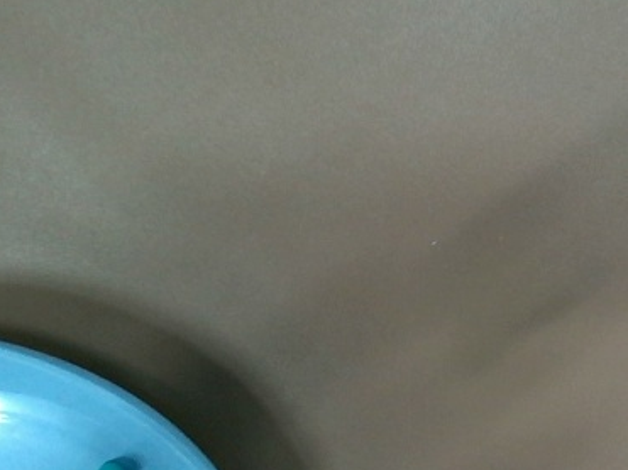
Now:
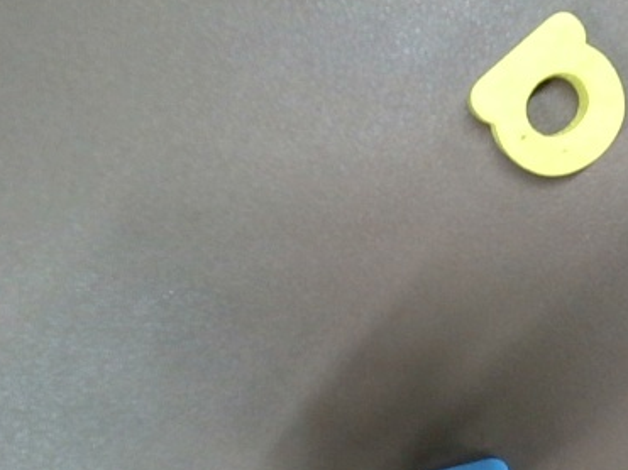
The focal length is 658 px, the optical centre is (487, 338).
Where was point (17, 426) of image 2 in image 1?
[565, 345]
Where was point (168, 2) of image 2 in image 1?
out of view
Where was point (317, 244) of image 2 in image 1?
out of view
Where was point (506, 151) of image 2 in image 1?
out of view
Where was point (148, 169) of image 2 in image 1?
out of view
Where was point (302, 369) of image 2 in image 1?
out of view
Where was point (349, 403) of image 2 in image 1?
out of view
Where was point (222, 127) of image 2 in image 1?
out of view
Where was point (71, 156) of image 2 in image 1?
out of view
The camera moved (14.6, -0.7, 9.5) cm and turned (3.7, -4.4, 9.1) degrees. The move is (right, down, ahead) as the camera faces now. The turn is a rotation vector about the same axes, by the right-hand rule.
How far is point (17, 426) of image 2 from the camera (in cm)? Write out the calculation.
Same point in image 1: (565, 345)
Lens distortion: small
Without the rotation = (565, 345) rotated by (-3.7, 4.4, -9.1) degrees = (620, 371)
Disparity in x = 620 - 17 = 603 px
Pixels from centre = 620 - 487 = 133 px
Depth = (focal length * move right - pixels from centre * move ahead) / disparity = (658 * 14.6 - 133 * 9.5) / 603 = (9606.8 - 1263.5) / 603 = 8343.3 / 603 = 13.8 cm
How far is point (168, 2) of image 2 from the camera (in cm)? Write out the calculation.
Same point in image 1: out of view, so can't triangulate
Estimated depth ~ 11.6 cm
